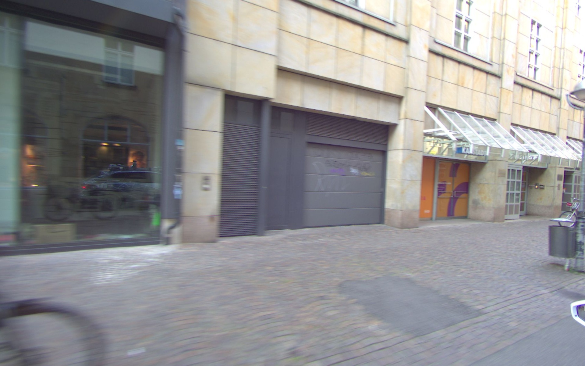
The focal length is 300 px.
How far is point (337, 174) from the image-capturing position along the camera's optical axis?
8933 mm

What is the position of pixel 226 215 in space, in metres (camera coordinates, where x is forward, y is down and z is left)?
(6.79, 0.65, 1.54)

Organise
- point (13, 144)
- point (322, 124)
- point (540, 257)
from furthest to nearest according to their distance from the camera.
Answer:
1. point (322, 124)
2. point (540, 257)
3. point (13, 144)

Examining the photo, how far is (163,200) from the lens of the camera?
5644 millimetres

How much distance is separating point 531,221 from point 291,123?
11.0m

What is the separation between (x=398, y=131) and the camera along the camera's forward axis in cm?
925

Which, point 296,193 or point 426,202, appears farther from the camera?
point 426,202

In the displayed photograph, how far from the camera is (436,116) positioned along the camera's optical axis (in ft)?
33.6

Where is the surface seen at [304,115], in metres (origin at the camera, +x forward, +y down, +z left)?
(8.06, -1.81, -0.25)

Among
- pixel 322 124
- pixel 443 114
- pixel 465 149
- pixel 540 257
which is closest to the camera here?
pixel 540 257

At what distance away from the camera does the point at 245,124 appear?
22.7 feet

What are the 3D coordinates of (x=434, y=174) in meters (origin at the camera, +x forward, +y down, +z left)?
(11.49, -0.41, -5.36)

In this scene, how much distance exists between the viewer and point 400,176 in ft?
30.0

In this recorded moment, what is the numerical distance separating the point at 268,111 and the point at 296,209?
8.43 feet

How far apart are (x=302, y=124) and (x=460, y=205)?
336 inches

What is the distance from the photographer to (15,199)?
4.76 meters

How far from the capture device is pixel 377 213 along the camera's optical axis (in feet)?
32.1

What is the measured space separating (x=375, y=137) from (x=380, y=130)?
0.90 feet

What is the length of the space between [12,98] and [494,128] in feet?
43.9

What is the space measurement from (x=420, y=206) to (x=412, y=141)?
306 cm

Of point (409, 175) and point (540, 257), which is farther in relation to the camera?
point (409, 175)

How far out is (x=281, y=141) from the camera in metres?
7.75

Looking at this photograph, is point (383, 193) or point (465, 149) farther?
point (465, 149)
